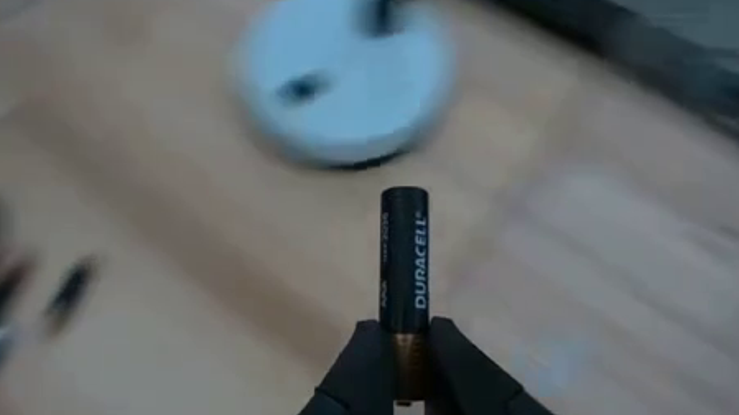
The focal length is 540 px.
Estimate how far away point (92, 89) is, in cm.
35.0
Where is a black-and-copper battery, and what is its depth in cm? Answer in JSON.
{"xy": [404, 201], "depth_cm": 10.9}
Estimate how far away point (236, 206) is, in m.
0.317
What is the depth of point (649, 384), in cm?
27.5
